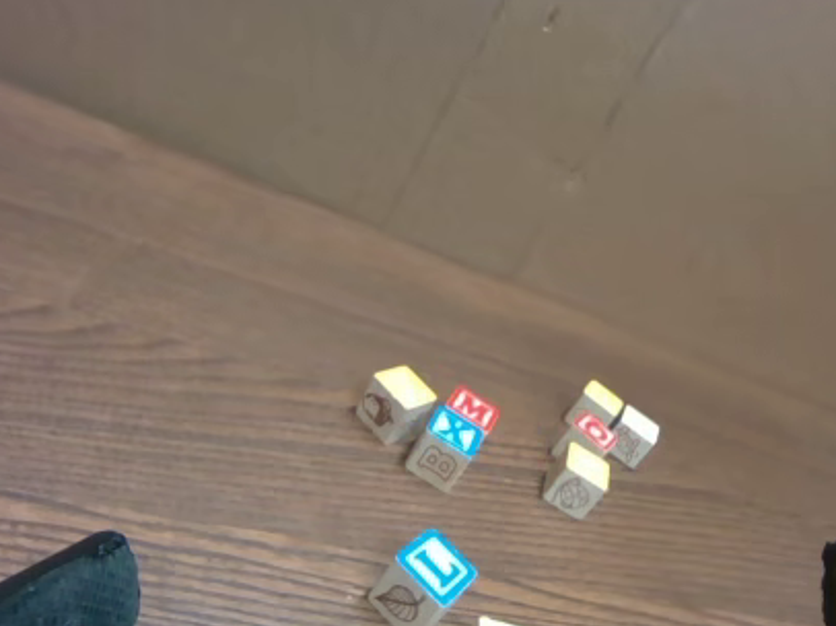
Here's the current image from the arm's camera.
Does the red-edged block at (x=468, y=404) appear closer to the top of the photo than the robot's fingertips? yes
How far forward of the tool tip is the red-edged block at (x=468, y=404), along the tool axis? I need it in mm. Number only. 273
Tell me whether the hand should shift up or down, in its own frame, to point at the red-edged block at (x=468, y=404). down
